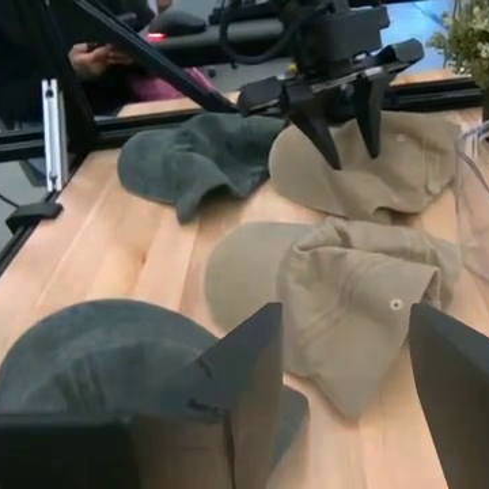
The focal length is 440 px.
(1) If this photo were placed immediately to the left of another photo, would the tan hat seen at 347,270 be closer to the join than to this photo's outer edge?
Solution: yes
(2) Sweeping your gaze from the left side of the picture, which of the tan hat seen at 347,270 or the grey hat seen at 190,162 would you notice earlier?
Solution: the grey hat
